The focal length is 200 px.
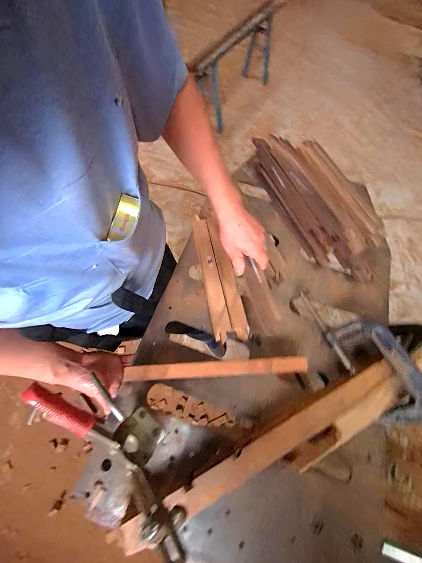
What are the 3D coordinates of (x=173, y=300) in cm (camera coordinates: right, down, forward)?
(-8.8, 4.5, 45.9)

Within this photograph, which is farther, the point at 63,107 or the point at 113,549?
the point at 113,549

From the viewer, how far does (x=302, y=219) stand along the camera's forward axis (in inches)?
18.88

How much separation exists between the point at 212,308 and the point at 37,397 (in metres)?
0.294

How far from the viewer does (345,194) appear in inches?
19.08

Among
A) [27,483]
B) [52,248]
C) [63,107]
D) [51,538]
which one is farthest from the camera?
[51,538]

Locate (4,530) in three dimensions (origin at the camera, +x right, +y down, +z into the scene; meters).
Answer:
(-0.962, 1.156, 0.916)

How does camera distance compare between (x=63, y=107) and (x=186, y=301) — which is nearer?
(x=63, y=107)

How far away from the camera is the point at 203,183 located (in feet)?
1.138

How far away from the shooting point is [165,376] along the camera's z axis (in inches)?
14.61

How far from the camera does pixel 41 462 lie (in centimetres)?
101.2

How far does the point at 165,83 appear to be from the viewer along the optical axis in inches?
10.92

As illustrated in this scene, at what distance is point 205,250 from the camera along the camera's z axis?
1.549ft

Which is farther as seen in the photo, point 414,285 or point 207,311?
point 414,285

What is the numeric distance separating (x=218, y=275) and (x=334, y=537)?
1.611 feet

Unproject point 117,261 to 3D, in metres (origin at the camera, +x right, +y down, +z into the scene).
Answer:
(-0.114, -0.024, 0.239)

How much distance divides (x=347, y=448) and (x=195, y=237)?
53.5 centimetres

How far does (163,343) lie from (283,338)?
0.862 ft

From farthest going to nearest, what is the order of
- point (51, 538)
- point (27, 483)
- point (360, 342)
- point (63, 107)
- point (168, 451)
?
1. point (51, 538)
2. point (27, 483)
3. point (360, 342)
4. point (168, 451)
5. point (63, 107)

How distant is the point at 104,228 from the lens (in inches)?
7.64

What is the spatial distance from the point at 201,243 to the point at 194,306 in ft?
0.507

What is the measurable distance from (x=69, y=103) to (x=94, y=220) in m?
0.080

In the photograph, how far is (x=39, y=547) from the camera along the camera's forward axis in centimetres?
103.1
